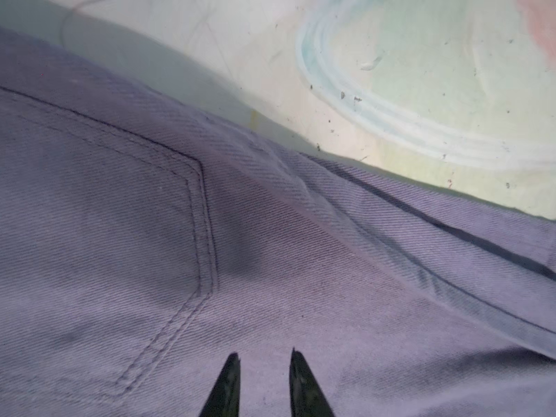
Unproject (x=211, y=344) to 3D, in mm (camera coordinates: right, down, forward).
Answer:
(-36, 68, 119)

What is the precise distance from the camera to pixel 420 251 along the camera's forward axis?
0.470ft

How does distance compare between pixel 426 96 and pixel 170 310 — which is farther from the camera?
pixel 426 96

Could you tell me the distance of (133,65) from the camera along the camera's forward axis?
11.4 cm

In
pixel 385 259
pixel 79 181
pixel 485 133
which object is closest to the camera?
pixel 79 181

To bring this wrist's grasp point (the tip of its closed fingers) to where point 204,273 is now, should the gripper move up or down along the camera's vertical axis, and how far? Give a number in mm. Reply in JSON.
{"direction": "up", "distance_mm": 26}

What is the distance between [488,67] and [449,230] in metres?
0.092

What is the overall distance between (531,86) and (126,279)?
0.831 feet

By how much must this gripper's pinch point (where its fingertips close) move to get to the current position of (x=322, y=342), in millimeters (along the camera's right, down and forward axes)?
(32, 16, 43)

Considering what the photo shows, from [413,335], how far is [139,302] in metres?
0.160

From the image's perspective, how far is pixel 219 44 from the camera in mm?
121

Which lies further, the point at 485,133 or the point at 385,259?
the point at 485,133

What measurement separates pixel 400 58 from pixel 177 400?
21.5 centimetres

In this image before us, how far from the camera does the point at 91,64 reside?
4.29 inches

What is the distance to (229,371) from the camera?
0.076 meters

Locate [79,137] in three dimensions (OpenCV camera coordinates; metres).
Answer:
(-0.089, -0.030, 0.101)

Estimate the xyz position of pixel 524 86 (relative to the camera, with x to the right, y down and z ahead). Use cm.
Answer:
(15.0, -6.9, 15.7)

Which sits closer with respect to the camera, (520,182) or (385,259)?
(385,259)

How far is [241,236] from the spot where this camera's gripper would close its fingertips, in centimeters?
5.4

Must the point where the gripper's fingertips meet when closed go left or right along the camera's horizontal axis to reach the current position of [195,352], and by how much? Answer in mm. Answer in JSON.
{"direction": "left", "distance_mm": 38}

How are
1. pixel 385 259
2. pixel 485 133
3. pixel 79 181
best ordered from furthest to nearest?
pixel 485 133
pixel 385 259
pixel 79 181

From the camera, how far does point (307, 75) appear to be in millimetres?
131

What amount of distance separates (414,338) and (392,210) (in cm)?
7.8

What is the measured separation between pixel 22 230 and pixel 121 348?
0.066m

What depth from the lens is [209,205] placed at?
117 millimetres

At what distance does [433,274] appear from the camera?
0.144 meters

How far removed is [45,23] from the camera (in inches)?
4.16
